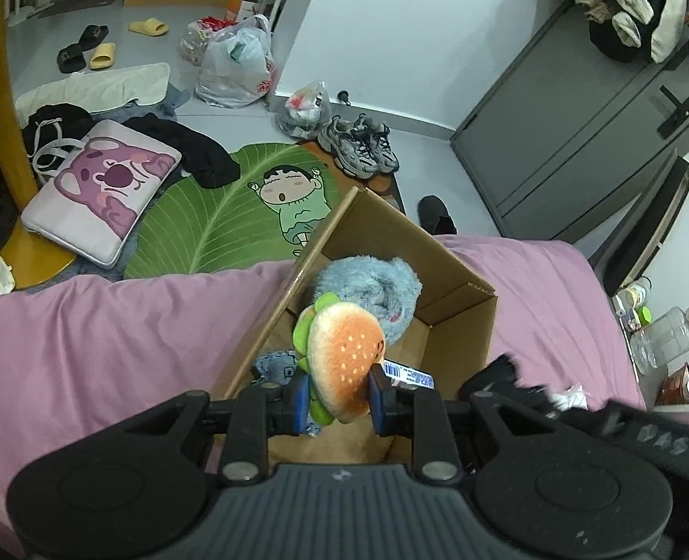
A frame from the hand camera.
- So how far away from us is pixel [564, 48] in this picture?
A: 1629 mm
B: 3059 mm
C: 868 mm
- C
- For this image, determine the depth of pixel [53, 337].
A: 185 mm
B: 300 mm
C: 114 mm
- A
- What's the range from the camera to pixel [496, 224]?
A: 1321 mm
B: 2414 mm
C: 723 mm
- A
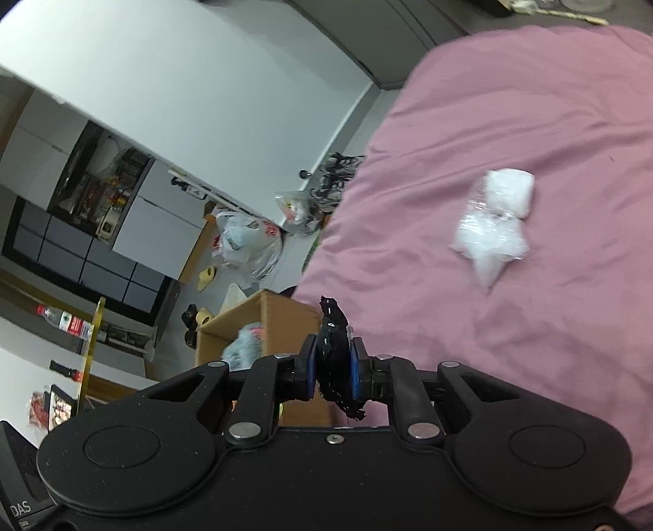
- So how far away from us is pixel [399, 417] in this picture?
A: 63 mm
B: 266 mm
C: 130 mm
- A
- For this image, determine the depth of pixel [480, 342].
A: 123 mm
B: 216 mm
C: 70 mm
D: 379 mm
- B
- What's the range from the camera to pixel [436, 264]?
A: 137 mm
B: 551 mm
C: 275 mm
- C
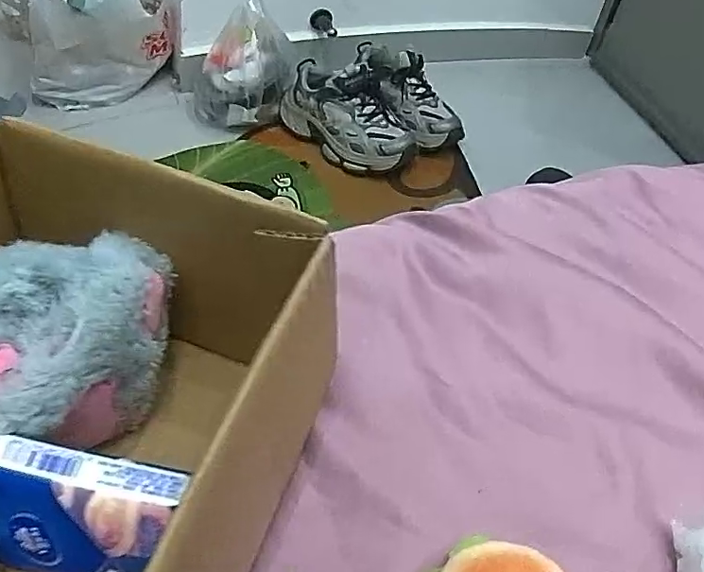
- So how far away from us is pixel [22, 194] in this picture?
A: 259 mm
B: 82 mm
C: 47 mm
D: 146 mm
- A
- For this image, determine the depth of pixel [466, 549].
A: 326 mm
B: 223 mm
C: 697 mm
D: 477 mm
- B
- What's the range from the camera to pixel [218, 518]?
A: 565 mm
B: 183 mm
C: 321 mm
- B
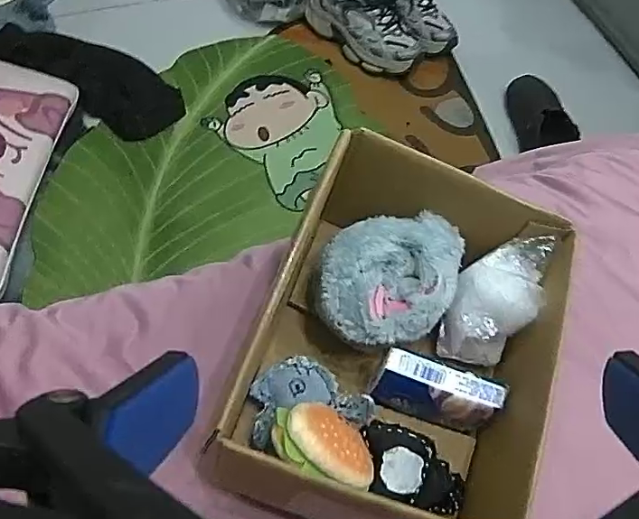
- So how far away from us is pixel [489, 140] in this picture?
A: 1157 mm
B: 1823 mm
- A
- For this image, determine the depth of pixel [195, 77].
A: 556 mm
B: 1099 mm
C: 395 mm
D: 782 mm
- B
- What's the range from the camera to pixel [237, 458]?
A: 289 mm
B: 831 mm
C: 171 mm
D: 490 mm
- A
